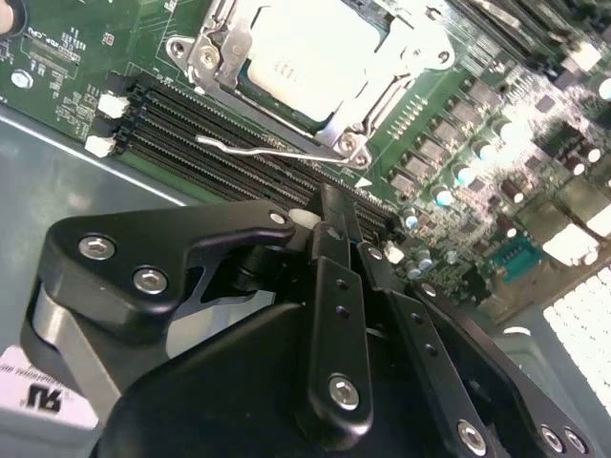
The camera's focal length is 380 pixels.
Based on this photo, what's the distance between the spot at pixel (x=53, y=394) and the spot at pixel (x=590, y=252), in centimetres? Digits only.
22.7

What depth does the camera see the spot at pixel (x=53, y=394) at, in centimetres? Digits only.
10.4

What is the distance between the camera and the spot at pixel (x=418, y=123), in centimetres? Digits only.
17.5

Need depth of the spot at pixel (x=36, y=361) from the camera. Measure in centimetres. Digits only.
8.0

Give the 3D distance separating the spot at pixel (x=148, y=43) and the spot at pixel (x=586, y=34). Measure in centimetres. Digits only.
17.2

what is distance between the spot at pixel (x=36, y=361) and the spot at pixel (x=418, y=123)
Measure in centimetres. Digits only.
16.5

